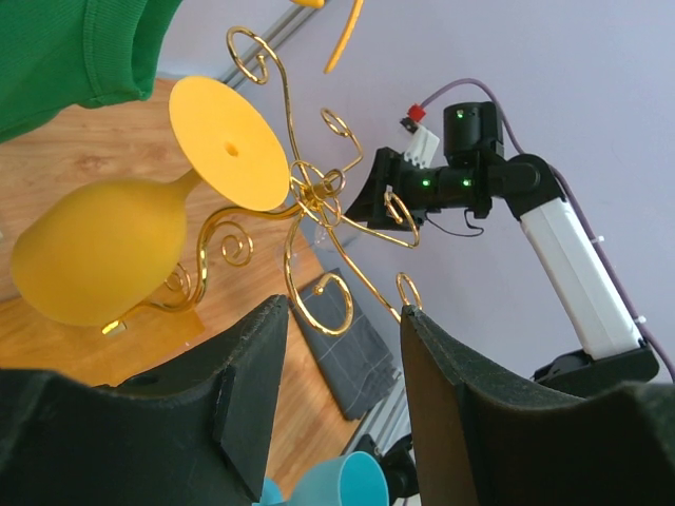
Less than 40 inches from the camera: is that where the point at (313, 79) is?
Yes.

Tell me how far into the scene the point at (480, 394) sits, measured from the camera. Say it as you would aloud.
Three inches.

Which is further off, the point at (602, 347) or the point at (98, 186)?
The point at (602, 347).

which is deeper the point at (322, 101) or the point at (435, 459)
The point at (322, 101).

